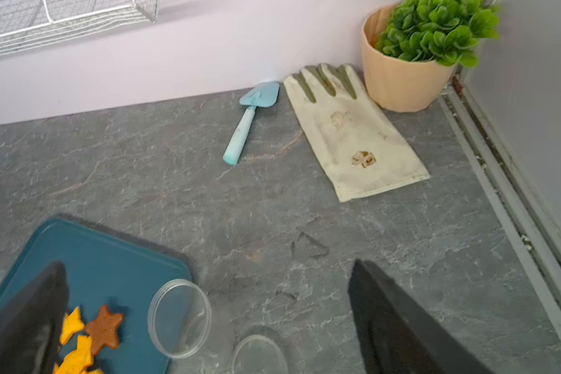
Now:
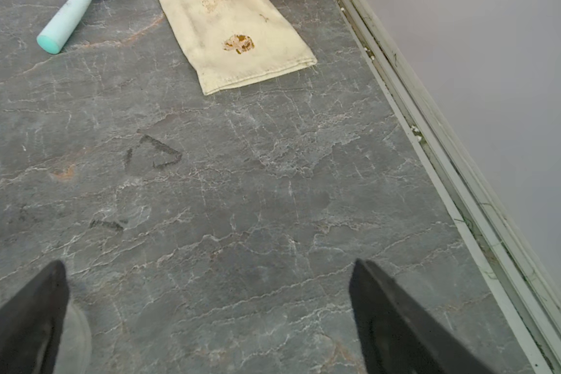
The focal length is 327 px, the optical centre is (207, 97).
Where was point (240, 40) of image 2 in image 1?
[364, 155]
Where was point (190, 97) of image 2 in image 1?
[330, 203]
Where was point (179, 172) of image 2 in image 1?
[328, 262]
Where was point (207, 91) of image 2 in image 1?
[342, 199]
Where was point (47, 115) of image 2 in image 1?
[236, 212]
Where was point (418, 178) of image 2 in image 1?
[523, 286]
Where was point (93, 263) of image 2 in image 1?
[281, 319]
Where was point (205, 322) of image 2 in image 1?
[356, 368]
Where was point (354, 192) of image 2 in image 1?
[464, 292]
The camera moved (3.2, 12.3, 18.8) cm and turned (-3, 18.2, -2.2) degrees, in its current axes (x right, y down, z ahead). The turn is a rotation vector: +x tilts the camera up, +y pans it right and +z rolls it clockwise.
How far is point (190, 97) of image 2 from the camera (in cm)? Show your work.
In image 1: (330, 203)
Lens distortion: small, but non-square pixels can throw off triangulation
Depth by eye ≈ 33.1 cm
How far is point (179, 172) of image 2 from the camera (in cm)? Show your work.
In image 1: (328, 262)
Lens distortion: small, but non-square pixels can throw off triangulation
Depth by eye ≈ 28.2 cm
